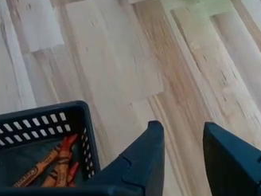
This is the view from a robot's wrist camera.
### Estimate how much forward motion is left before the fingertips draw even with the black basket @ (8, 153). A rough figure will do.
I'd say 10 cm.

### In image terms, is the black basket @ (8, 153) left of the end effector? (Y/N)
Y.

